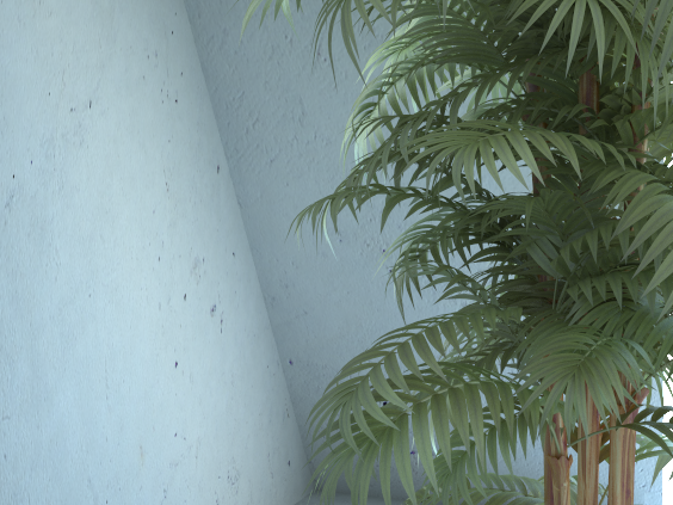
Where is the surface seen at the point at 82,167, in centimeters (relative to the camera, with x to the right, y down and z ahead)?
(-52, -17, 216)

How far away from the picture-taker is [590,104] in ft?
4.81

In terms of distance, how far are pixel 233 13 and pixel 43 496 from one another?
1195 mm

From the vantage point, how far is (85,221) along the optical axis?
217 centimetres

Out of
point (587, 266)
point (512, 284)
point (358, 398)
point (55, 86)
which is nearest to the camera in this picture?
point (358, 398)

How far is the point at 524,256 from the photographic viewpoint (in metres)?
1.53

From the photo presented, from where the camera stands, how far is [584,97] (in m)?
1.47

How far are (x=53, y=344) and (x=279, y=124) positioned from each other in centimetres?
91

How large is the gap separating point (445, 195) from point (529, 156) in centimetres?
160

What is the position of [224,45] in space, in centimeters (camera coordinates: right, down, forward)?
(-28, -51, 261)

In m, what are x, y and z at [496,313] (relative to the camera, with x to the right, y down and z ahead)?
(0.20, 0.08, 1.36)

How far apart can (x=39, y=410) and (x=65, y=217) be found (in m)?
0.38

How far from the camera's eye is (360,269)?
295cm

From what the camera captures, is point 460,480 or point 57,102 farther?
point 57,102

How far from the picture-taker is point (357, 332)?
10.2 feet

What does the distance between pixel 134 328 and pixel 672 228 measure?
1.55 meters

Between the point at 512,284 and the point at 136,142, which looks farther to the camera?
the point at 136,142

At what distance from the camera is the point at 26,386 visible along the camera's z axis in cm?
200

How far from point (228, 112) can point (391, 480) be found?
4.65 ft

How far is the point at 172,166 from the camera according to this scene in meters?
2.53

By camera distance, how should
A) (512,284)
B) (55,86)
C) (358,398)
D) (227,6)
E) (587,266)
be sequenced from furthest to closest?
(227,6) > (55,86) > (512,284) > (587,266) > (358,398)

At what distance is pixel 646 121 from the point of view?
1304mm

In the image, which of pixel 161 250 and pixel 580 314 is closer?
pixel 580 314
